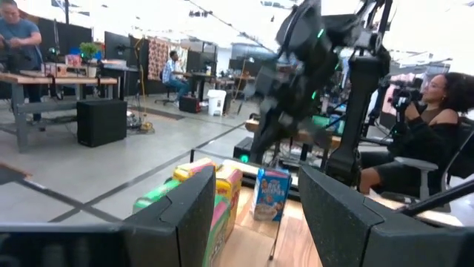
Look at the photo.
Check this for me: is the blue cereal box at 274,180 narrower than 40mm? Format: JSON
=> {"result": false}
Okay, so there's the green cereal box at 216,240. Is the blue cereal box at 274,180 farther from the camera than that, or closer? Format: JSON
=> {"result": "farther"}
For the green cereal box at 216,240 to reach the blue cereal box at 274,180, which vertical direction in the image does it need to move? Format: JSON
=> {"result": "up"}
